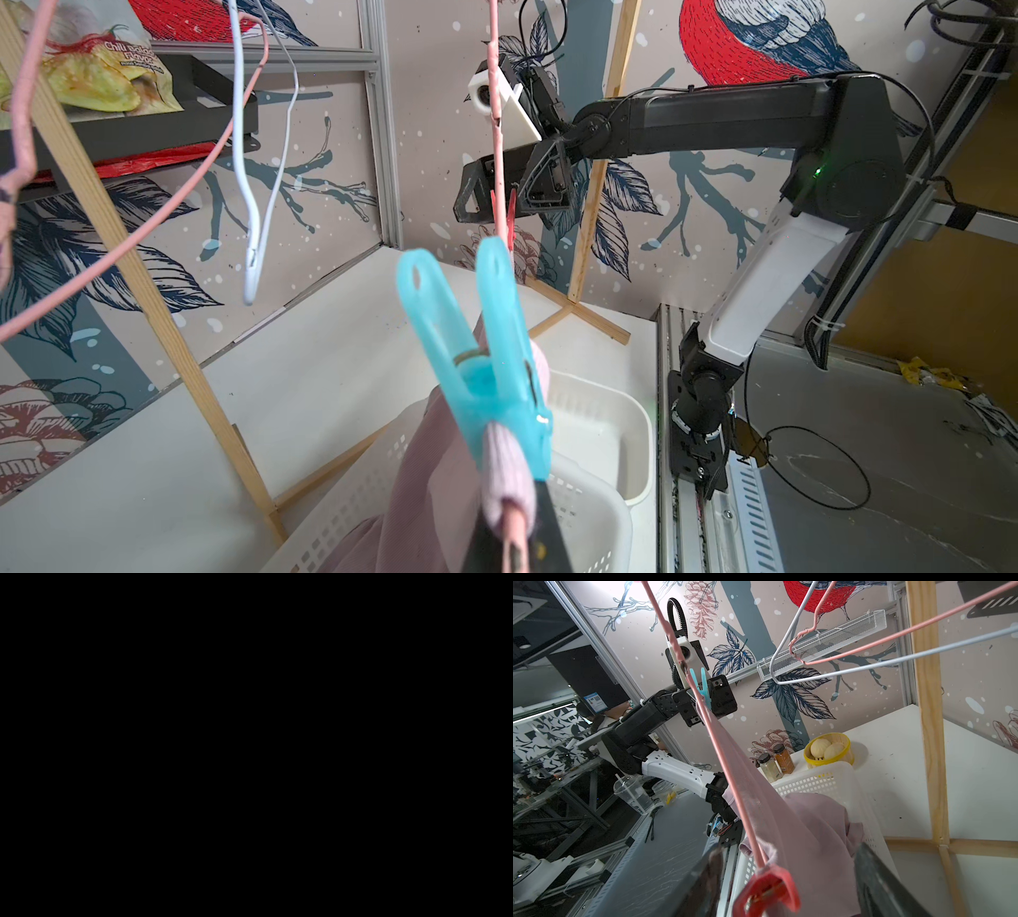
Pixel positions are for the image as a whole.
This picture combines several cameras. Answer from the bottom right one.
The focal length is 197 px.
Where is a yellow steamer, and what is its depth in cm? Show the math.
Location: (829, 750)
Endpoints: (803, 751), (850, 747)
Apparent size = √((850 − 803)² + (751 − 747)²) = 47 px
Real size ≈ 16.9 cm
Distance = focal length × real size / apparent size = 197 × 16.9 / 47 = 70.8 cm
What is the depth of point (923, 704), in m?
0.26
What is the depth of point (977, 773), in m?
0.46
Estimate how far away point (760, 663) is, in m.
0.73
